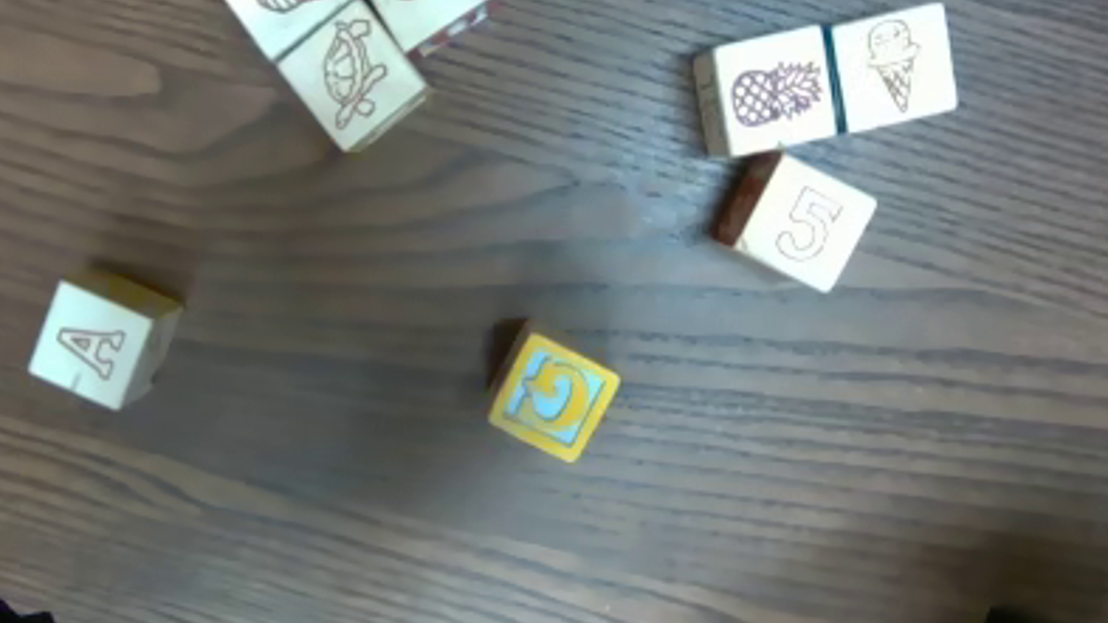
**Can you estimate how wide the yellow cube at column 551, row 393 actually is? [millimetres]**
30

